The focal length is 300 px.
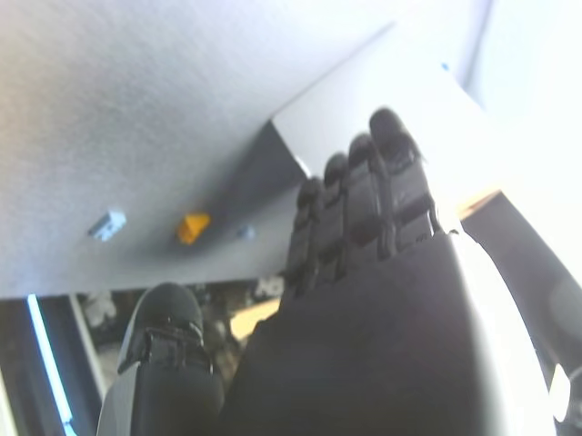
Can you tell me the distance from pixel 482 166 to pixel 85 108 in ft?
0.906

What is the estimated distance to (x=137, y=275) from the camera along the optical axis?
44.9 centimetres

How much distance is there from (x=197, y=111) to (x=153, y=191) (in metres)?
0.105

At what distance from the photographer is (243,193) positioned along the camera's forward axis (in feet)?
1.279

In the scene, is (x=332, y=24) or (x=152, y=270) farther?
(x=152, y=270)

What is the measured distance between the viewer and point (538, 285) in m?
0.527

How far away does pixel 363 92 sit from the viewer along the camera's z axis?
0.854 ft

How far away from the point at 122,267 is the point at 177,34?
329 millimetres

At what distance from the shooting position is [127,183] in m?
0.269

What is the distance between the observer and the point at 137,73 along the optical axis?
18.8cm

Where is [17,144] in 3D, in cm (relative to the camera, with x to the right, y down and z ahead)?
(-18.9, -5.6, 18.7)

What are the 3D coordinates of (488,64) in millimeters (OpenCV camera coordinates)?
(227, -214, 380)

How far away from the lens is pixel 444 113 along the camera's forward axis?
236mm

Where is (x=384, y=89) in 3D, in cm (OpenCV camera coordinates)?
(6.2, -12.2, 25.5)

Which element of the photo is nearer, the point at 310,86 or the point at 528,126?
the point at 310,86

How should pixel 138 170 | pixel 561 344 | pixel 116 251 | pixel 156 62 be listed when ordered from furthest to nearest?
pixel 561 344, pixel 116 251, pixel 138 170, pixel 156 62

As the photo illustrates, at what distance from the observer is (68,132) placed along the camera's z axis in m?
0.199

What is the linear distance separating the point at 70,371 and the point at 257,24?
652mm

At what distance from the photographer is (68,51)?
0.158 metres

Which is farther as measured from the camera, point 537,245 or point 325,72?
point 537,245

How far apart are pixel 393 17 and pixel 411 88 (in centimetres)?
7.0

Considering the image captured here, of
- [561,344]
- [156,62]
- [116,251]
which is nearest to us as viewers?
[156,62]

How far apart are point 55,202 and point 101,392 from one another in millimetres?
491
